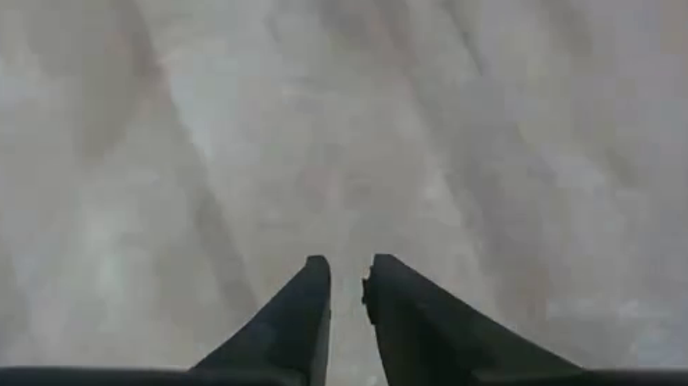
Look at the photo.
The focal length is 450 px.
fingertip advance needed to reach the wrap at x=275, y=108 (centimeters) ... 8
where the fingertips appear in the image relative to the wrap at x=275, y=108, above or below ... below
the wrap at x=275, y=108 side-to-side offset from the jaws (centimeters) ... 2 left
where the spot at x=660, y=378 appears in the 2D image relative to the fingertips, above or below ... below
